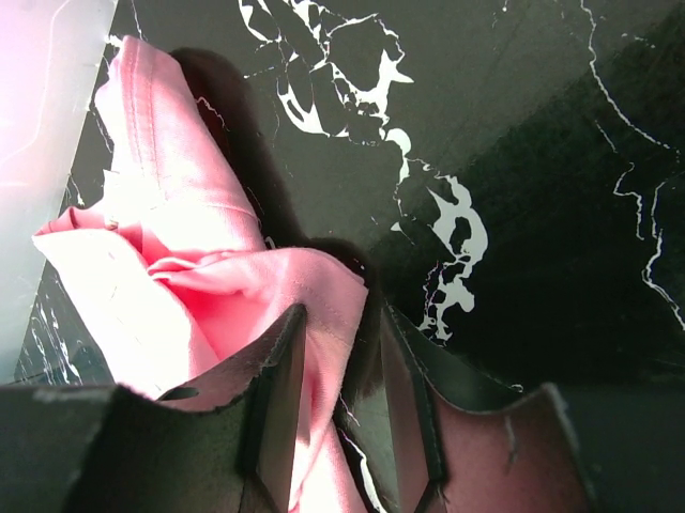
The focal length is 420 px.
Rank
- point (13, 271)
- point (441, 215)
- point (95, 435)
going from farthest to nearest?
point (13, 271) > point (441, 215) > point (95, 435)

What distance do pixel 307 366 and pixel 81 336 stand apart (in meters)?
0.344

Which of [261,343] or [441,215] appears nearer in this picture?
[261,343]

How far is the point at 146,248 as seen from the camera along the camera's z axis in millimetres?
240

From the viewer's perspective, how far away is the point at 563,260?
0.110 metres

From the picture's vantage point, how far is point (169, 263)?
0.195 meters

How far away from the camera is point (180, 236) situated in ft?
0.620

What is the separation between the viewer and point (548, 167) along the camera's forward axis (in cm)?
10.8

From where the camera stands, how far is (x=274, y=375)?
3.41 inches

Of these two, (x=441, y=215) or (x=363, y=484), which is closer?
(x=441, y=215)

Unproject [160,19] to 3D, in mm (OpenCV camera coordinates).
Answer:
(-92, -119, 204)

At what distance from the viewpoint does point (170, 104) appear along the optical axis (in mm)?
179

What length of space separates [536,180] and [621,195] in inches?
0.78

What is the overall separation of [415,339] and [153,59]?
0.555ft

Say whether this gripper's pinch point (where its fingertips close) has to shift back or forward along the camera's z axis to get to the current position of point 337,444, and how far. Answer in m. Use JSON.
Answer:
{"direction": "forward", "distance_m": 0.033}

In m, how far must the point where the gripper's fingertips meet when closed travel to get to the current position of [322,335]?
0.015

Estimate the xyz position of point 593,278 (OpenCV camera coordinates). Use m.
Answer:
(0.063, 0.004, 0.107)

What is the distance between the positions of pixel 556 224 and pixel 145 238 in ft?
0.704

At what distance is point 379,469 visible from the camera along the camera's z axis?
174 mm

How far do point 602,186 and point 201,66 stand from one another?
0.173 m

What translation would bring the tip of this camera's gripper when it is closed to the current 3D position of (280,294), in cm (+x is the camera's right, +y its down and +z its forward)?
(-2.4, -0.7, 1.3)

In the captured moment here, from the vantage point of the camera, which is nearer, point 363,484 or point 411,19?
point 411,19

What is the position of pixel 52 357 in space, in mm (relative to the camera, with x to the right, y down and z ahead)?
(-356, 117, 502)

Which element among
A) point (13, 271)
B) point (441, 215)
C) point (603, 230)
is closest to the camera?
point (603, 230)

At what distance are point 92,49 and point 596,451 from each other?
30.6 cm

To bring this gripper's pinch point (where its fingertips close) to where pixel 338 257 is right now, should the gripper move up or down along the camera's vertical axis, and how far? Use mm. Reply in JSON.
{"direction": "up", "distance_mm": 21}

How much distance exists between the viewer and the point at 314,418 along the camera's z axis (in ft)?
0.560
